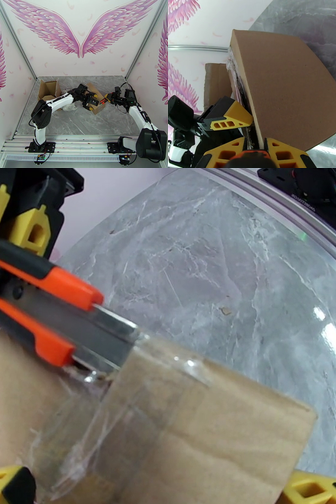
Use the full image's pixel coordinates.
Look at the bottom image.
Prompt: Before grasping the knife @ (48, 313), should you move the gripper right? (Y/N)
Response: N

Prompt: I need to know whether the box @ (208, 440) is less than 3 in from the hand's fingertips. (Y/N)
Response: Y

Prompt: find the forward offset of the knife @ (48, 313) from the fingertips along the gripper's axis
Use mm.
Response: 27 mm

